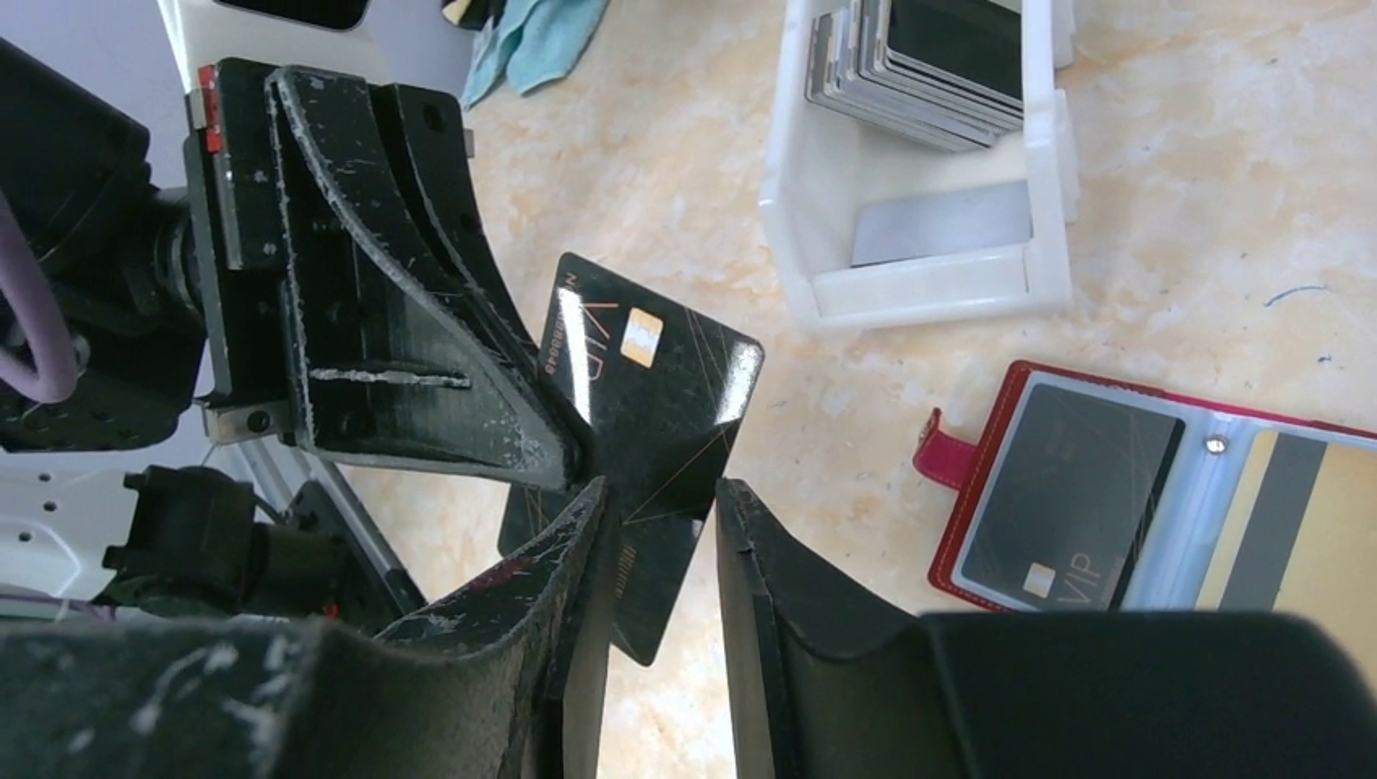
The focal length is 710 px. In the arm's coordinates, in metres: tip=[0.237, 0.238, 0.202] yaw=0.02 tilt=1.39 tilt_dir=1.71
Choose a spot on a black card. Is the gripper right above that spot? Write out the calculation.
Black card: at (658, 391)
Where the gripper would land: (675, 493)
Error right in the picture ≈ 0.001 m
Error up in the picture ≈ 0.020 m
Picture right, in the arm's axes = (cos(yaw), sin(yaw)) = (cos(0.02), sin(0.02)) = (1.000, 0.020)
Picture up, in the arm's axes = (-sin(yaw), cos(yaw)) = (-0.020, 1.000)
Move = error right × picture right + error up × picture up = 0.001 × (1.000, 0.020) + 0.020 × (-0.020, 1.000) = (0.001, 0.020) m
Goal = tip + move = (0.237, 0.238) + (0.001, 0.020) = (0.238, 0.258) m
Length of the move = √(0.001² + 0.020²) = 0.02002 m
Lined up (within 0.02 m)? 0.02002 ≥ 0.02, so no
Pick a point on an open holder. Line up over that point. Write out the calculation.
Open holder: at (978, 495)
Where the gripper would land: (675, 493)
Error right in the picture ≈ 0.032 m
Error up in the picture ≈ 0.047 m
Picture right, in the arm's axes = (cos(yaw), sin(yaw)) = (cos(0.02), sin(0.02)) = (1.000, 0.020)
Picture up, in the arm's axes = (-sin(yaw), cos(yaw)) = (-0.020, 1.000)
Move = error right × picture right + error up × picture up = 0.032 × (1.000, 0.020) + 0.047 × (-0.020, 1.000) = (0.031, 0.048) m
Goal = tip + move = (0.237, 0.238) + (0.031, 0.048) = (0.268, 0.286) m
Length of the move = √(0.031² + 0.048²) = 0.057 m
Lined up before the move (within 0.02 m)? 0.057 ≥ 0.02, so no
